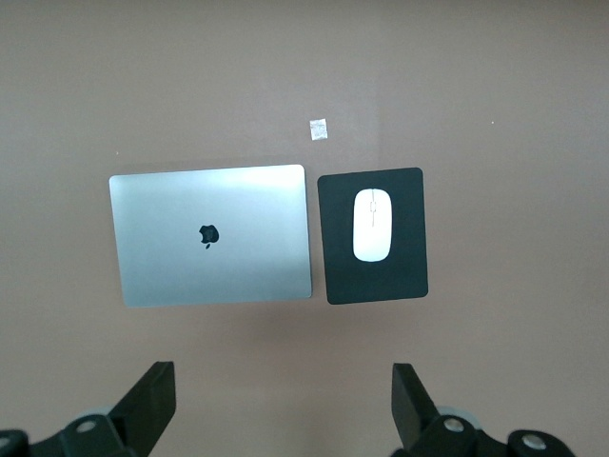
Input: If the laptop swapped spots with whatever lies at the centre of the frame, would the laptop head left or right?
Output: right
Input: On the horizontal interval spanning the centers of the white mouse and the laptop, which end, left or right, is the laptop at?
Output: left
Input: Which one would leave more free room on a small plate if set down on it, the laptop or the white mouse?
Output: the white mouse
